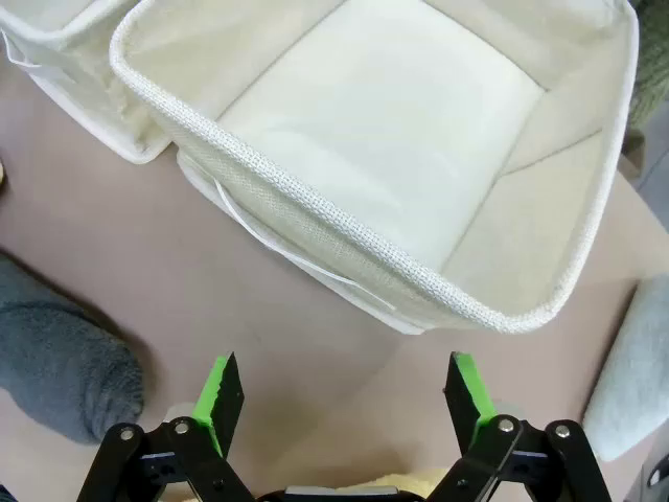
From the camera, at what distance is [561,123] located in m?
0.22

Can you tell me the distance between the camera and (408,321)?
23.6cm

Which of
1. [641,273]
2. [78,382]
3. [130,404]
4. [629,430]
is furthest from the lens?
[641,273]

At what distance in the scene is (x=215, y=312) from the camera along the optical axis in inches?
9.52

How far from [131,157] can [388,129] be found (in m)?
0.20

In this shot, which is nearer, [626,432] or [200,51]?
[200,51]

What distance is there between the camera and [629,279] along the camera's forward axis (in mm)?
292

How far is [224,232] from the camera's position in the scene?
0.821ft

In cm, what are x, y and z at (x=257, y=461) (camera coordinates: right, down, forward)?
(-5.3, 13.7, 22.9)

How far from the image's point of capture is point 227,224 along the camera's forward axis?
0.824 feet

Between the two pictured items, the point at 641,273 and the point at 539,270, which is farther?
the point at 641,273

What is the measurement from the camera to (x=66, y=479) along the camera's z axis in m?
0.20

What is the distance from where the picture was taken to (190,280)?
0.796ft

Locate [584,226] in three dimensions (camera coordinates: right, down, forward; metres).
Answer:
(0.102, -0.014, 0.131)

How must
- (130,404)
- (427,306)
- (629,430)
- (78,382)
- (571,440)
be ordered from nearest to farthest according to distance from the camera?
(571,440), (427,306), (78,382), (130,404), (629,430)

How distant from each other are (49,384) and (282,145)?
0.22 m

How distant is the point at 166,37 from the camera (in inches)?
5.83

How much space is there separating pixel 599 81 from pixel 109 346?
345 millimetres

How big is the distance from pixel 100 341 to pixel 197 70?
0.17m

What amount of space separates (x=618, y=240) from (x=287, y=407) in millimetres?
333

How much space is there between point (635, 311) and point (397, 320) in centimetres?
23.3

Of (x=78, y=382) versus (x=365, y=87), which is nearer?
(x=78, y=382)

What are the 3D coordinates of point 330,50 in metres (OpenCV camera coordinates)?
(-0.004, -0.173, 0.281)
